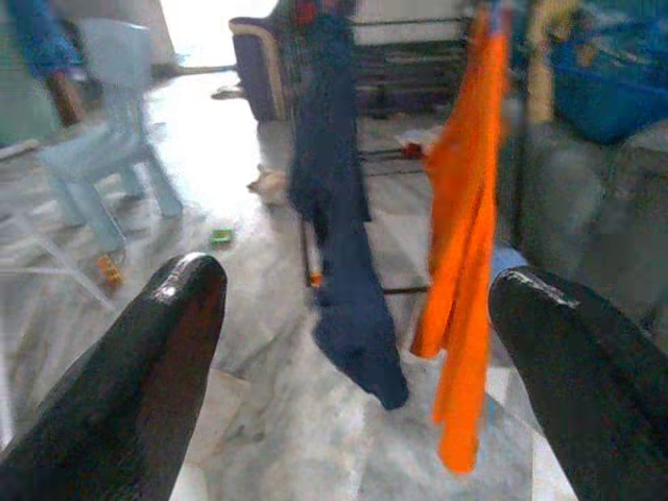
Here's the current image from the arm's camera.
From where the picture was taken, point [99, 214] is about 135.5 cm away.
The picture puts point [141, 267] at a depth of 135.6 cm.
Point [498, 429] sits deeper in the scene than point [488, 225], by 41.4 cm.
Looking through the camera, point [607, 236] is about 89.4 cm away.
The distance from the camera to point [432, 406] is 94.6 cm.
